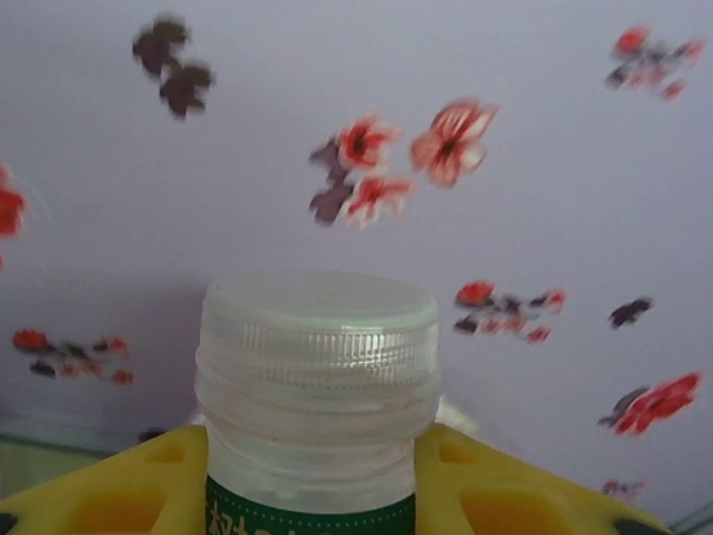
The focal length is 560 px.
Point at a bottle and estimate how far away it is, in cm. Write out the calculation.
Position in the image: (317, 378)
Endpoints: (207, 432), (422, 432)
Size in the image = 422 - 207 = 215 px
Actual size ~ 3.1 cm
Depth = focal length * actual size / size in the image = 560 * 3.1 / 215 = 8.1 cm
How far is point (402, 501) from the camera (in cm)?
7.1
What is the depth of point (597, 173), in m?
0.436
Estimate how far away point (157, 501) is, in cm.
7.1
